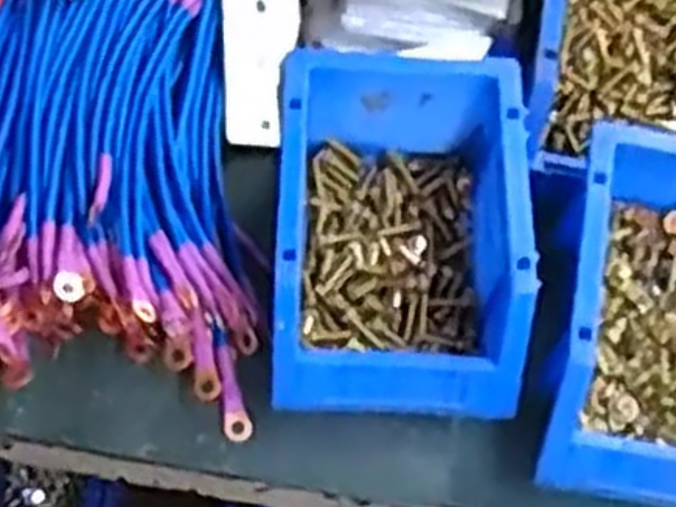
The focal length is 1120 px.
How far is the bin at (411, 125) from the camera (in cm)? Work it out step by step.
Opposite edges: (404, 57), (404, 413)
Real size ≈ 16.2 cm
Apparent size = 413 − 57 = 356 px
Distance from the camera = focal length × real size ÷ apparent size = 1120 × 16.2 ÷ 356 = 51.0 cm
